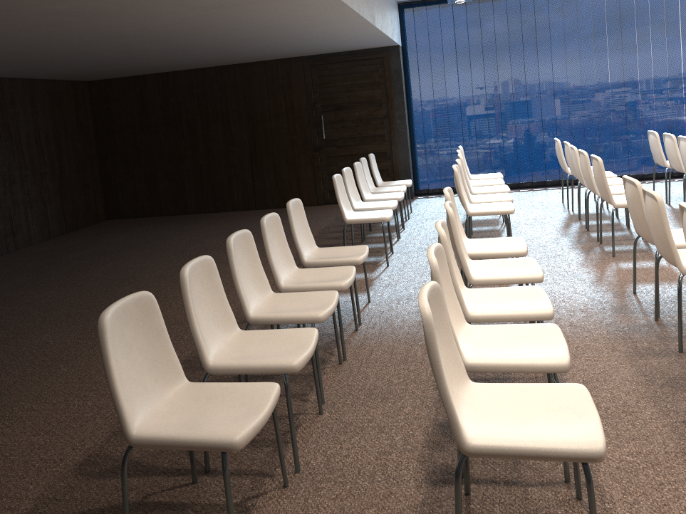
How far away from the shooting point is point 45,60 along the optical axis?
7249 mm

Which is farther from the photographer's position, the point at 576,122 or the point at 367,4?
the point at 576,122

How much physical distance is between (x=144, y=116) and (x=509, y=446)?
9842 mm

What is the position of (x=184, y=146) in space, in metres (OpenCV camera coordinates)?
(-2.71, -1.88, 10.51)

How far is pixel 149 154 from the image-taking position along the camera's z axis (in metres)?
10.7

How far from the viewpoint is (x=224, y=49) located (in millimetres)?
7809

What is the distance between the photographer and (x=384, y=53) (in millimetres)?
9489

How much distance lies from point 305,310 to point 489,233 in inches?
158

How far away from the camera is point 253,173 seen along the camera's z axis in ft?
34.1

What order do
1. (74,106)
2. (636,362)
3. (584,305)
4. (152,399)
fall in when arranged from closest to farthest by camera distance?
(152,399) < (636,362) < (584,305) < (74,106)

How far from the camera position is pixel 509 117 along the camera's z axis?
960 centimetres

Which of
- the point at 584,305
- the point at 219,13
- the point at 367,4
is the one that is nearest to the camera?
the point at 584,305

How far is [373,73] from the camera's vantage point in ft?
31.6

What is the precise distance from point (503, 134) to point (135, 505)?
8227 millimetres

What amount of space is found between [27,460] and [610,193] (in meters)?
4.78

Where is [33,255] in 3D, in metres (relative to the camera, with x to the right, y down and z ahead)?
(-4.15, -0.03, 8.51)

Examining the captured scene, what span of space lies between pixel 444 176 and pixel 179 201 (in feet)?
14.9

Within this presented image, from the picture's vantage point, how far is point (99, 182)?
10903mm

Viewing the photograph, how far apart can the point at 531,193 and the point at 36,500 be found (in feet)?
26.1

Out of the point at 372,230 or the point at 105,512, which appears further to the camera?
the point at 372,230

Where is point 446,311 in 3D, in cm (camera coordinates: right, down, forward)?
(38, 20, 234)

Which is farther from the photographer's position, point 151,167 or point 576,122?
point 151,167

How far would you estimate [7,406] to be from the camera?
3844 millimetres
